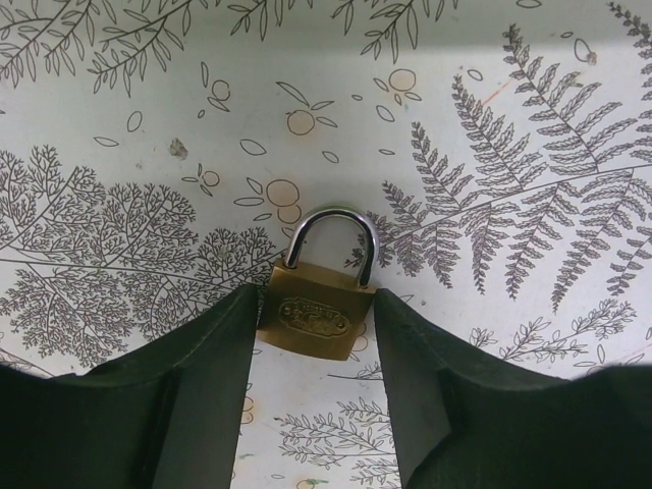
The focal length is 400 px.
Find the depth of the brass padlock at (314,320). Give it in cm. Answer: The camera is 15 cm from the brass padlock at (314,320).
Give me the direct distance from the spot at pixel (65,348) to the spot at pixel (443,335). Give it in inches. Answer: Around 6 in.
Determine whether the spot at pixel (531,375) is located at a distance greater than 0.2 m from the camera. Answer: no
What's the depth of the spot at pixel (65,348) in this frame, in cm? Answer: Looks like 16 cm.
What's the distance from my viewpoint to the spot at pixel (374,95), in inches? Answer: Maybe 5 in.
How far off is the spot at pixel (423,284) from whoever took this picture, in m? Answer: It's 0.15 m away.
